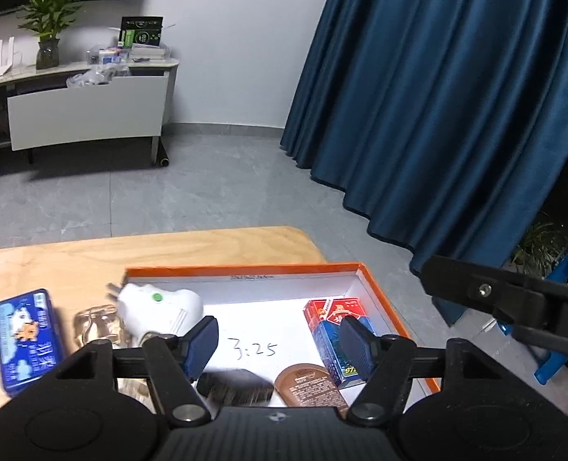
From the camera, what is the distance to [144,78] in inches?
34.22

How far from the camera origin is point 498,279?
90mm

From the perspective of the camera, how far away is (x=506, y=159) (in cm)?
74.6

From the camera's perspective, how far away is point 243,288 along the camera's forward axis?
26.8cm

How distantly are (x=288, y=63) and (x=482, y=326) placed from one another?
61.71 inches

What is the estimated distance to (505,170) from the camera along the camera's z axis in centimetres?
75.1

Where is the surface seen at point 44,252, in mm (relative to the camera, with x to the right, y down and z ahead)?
(-262, 18, 256)

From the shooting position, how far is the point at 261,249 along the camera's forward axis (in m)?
0.360

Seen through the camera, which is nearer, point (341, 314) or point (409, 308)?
point (341, 314)

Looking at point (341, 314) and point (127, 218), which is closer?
point (341, 314)

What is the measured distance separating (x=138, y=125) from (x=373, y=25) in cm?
101.8

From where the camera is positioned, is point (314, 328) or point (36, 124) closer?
point (314, 328)

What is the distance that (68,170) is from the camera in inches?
40.22

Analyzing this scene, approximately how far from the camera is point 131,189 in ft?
3.400

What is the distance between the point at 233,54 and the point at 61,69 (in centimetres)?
85.1

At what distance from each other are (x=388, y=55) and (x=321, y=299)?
3.921 ft

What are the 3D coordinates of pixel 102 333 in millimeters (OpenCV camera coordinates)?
(-144, 80, 199)
